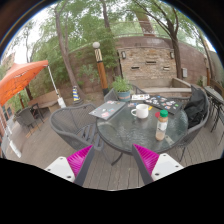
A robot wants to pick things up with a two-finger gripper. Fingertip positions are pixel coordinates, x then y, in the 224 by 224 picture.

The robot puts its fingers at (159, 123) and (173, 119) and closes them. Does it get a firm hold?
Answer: No

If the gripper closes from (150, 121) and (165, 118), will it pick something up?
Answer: No

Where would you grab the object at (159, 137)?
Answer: [[156, 119], [170, 116]]

